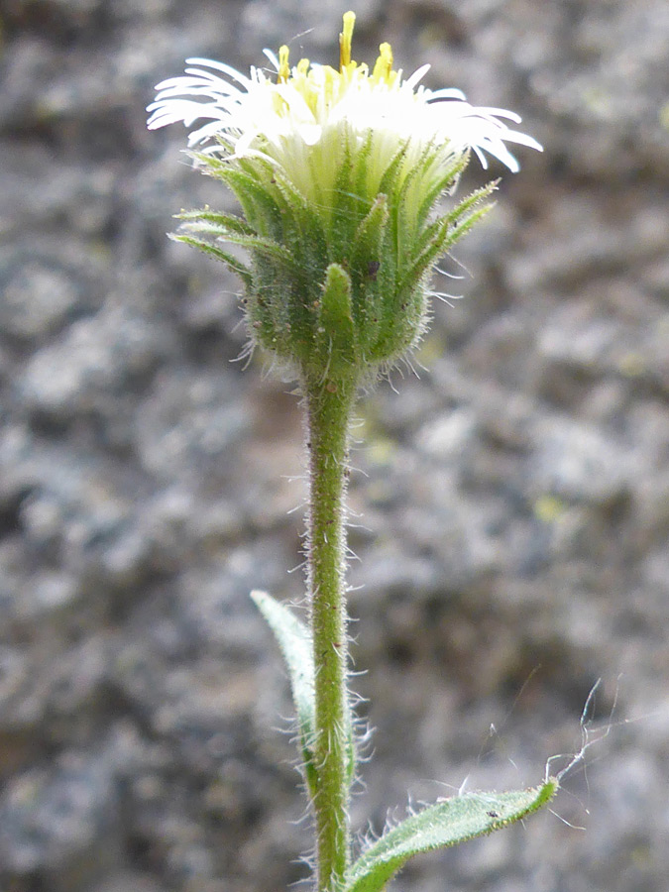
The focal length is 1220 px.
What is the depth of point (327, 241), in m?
0.047
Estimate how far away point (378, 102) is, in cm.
4.8
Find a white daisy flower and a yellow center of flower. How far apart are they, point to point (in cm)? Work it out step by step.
White daisy flower: at (332, 193), depth ≈ 4.7 cm
Yellow center of flower: at (332, 77), depth ≈ 4.8 cm
Gap in the image plane ≈ 0.5 cm
Depth gap = 4.8 − 4.7 = 0.1 cm
Total distance = √(gap in the image plane² + depth gap²) = √(0.5² + 0.1²) = 0.5 cm
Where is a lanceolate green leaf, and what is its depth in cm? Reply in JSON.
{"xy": [296, 668], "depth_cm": 5.5}
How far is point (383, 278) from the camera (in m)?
0.047
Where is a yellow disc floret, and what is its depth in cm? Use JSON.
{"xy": [346, 42], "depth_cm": 5.1}
